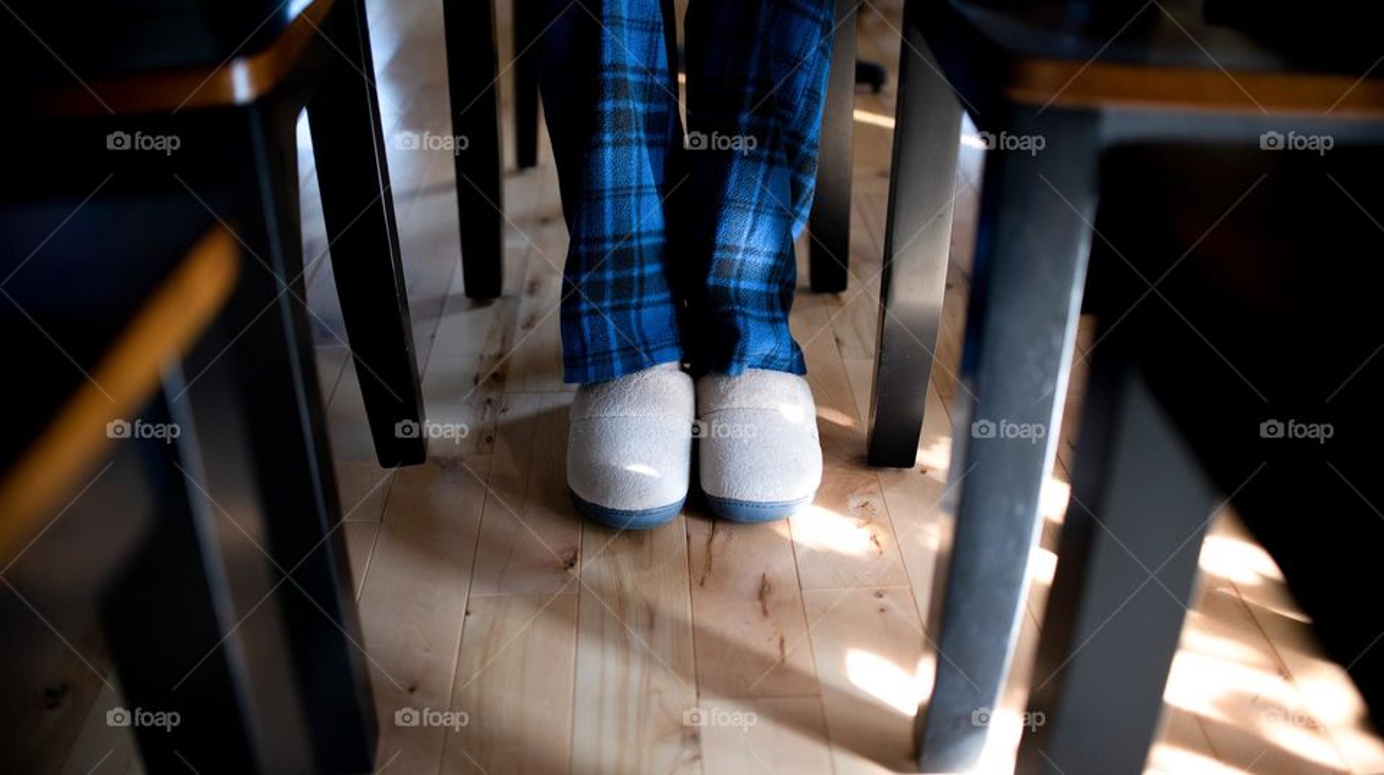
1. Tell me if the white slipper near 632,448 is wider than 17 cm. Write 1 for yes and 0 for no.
0
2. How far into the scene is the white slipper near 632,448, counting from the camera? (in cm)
~144.6 cm
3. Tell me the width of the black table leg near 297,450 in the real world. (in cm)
~4.8 cm
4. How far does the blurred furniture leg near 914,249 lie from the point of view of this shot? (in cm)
~141.5 cm
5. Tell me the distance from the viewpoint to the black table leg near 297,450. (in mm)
~1101 mm
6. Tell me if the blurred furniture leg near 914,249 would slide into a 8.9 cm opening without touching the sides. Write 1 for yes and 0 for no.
1
